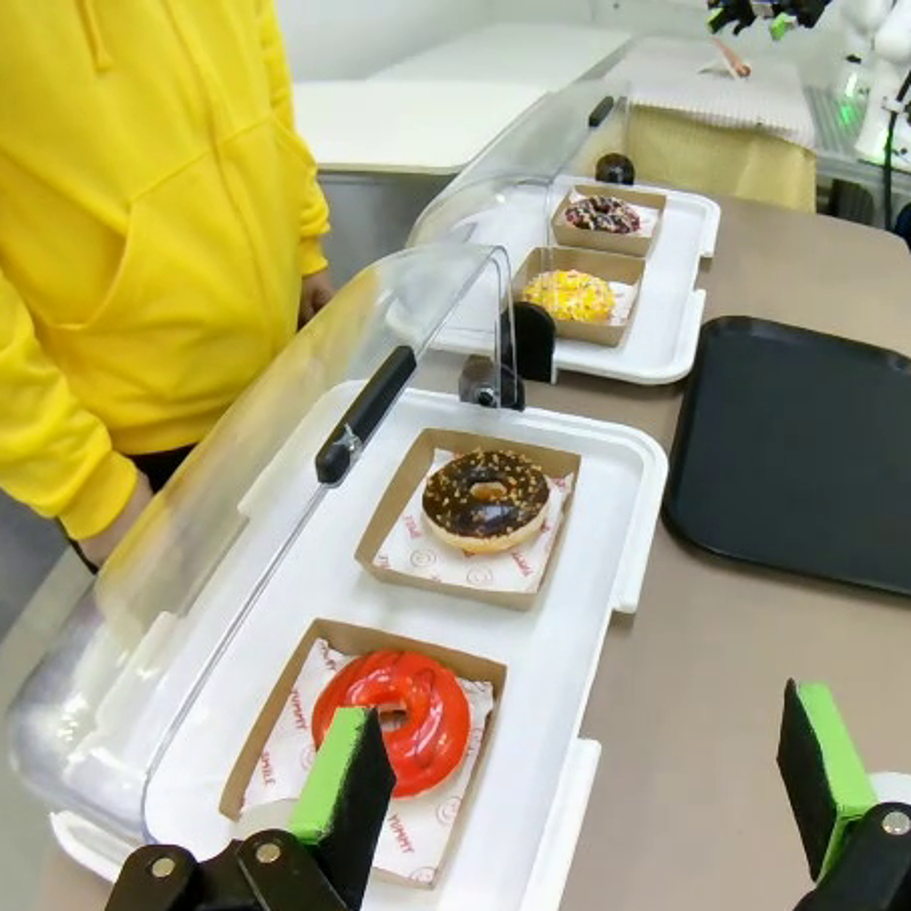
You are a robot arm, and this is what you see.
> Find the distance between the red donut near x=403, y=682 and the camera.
~15.9 in
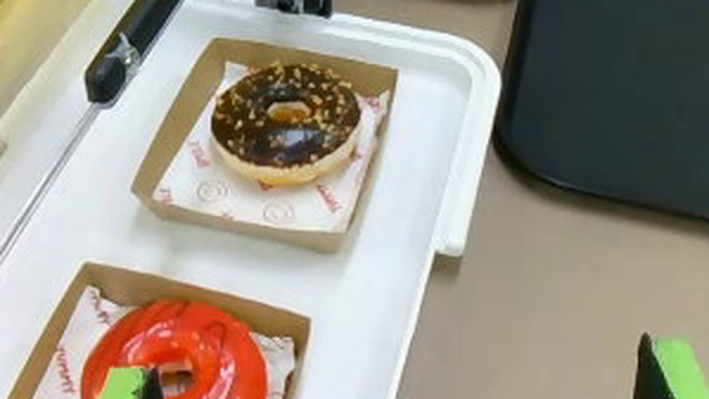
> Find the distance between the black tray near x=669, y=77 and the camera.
~24.0 in
